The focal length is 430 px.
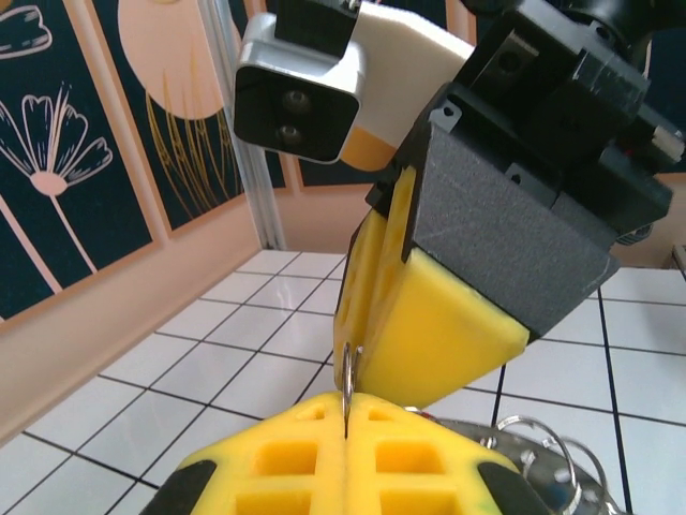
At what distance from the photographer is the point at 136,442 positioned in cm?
44.3

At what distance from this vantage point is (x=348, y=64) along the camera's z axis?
0.132m

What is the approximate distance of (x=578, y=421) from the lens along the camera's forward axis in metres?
0.379

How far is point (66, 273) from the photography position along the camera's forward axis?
22.46 inches

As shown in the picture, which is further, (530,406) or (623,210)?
(530,406)

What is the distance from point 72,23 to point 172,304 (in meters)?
0.429

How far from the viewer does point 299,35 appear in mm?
127

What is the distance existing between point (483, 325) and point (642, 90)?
0.074 metres

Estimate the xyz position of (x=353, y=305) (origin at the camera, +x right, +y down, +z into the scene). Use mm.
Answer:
(4, 14, 133)

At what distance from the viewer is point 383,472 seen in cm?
7.0

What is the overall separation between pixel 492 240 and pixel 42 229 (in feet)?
2.007

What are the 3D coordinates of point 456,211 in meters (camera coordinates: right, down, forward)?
(0.027, -0.011, 0.099)

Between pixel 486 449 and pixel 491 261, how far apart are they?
44 mm

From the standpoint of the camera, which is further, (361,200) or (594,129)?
(361,200)

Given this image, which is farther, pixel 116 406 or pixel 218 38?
pixel 218 38

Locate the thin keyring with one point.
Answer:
(348, 376)

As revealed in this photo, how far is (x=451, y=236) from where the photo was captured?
9.7 centimetres

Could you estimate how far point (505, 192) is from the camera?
4.10 inches
